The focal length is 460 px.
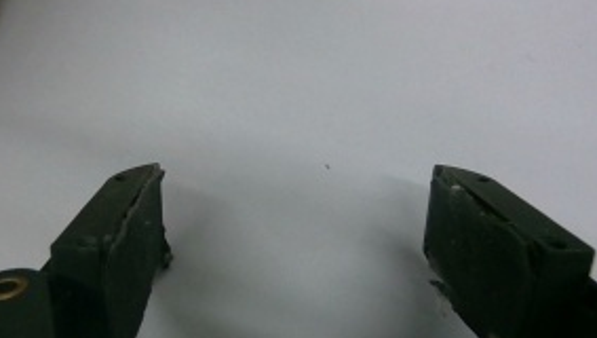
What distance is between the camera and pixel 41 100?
12.5cm

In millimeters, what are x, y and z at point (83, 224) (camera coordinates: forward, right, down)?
(67, -33, 8)

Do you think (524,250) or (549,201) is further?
(549,201)

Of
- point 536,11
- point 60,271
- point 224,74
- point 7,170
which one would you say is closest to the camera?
point 60,271

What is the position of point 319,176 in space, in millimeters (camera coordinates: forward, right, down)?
(121, 5, 2)

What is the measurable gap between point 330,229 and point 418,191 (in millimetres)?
26

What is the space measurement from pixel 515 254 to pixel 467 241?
1.3 centimetres

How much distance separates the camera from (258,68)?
0.137m

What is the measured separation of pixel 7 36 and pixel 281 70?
87mm

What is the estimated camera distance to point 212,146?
12.2 centimetres

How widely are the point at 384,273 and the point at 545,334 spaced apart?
44 millimetres

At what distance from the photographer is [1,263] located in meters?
0.101

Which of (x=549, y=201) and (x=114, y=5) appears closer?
(x=549, y=201)

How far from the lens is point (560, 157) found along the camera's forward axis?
130mm

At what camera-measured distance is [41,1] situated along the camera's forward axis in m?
0.144

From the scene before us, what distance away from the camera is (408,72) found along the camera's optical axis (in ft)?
0.463

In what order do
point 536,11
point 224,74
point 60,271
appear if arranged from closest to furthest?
point 60,271, point 224,74, point 536,11

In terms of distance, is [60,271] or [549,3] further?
[549,3]

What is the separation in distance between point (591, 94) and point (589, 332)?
0.329 feet

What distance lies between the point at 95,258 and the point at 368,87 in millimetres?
97

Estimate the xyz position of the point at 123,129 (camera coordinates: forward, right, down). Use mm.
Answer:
(122, -48, -11)

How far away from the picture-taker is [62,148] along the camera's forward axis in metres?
0.118

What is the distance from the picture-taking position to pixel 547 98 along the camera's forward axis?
140 millimetres
